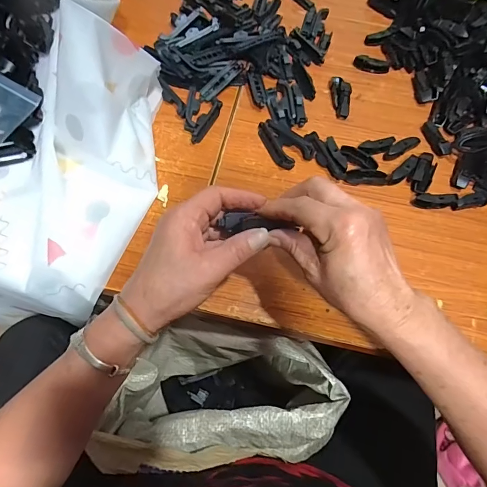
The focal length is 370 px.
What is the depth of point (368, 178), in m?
0.45
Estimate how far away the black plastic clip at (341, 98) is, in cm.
50.6
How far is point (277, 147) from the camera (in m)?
0.46
